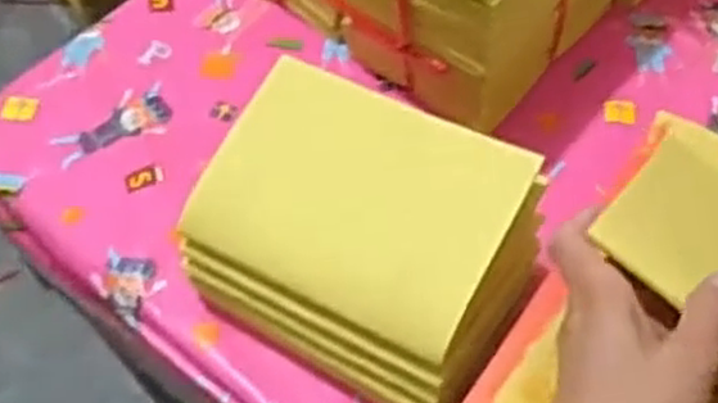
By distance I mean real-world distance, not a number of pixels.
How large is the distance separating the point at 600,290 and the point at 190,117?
1.093 feet

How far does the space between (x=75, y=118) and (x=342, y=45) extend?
0.18 metres

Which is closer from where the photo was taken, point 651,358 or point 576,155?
point 651,358

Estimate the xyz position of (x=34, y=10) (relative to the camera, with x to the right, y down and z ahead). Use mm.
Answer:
(-581, -347, 1728)

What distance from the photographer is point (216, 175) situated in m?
0.50

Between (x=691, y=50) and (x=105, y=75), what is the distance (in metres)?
0.41

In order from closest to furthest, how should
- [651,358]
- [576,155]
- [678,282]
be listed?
1. [651,358]
2. [678,282]
3. [576,155]

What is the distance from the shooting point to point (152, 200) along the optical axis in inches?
23.30

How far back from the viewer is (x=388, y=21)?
562mm

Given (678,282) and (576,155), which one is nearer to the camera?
(678,282)

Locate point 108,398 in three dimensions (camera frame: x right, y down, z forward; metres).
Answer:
(-0.336, 0.267, 1.313)

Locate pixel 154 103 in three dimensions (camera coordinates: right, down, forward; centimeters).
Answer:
(-13.4, -6.6, 62.9)

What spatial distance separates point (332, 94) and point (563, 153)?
181mm

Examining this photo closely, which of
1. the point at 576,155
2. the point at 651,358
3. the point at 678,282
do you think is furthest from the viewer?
the point at 576,155

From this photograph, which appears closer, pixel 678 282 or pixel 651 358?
pixel 651 358

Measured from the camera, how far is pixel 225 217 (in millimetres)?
502

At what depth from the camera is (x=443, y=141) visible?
0.49 metres

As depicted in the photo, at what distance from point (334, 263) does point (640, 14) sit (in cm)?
31.3

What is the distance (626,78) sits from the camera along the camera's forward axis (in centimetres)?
62.6

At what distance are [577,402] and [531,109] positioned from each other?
29.1 centimetres

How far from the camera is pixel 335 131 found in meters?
0.49

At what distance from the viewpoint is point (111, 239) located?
0.58 m

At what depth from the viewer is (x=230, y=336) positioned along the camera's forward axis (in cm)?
53.3
